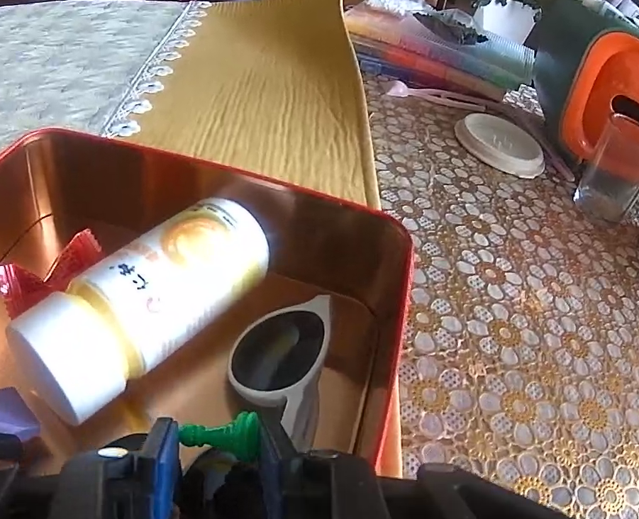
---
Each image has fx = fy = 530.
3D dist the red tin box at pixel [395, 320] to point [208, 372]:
8.0 cm.
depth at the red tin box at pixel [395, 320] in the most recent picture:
18.6 cm.
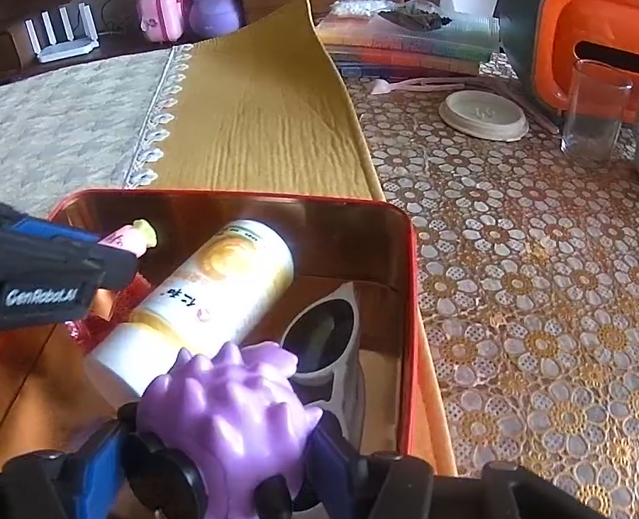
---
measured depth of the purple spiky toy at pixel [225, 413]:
11.4 cm.
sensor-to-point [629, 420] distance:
22.7 cm.
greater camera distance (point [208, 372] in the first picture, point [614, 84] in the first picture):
Point [614, 84] in the first picture.
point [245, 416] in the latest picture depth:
11.5 cm.
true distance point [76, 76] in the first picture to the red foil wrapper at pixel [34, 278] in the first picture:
27.7 cm.
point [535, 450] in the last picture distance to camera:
21.8 cm.
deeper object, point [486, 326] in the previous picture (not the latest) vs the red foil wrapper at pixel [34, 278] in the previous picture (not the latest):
Point [486, 326] in the previous picture (not the latest).
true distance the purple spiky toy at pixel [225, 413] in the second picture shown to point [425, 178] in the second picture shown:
30.3 cm.
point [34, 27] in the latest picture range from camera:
164.2 cm.
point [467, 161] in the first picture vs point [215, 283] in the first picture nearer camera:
Point [215, 283] in the first picture.
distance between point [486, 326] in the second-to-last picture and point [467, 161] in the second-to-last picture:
17.1 cm.
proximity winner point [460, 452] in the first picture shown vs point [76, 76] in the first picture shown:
Point [460, 452] in the first picture shown.
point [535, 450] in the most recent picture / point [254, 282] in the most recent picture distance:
15.1 cm.
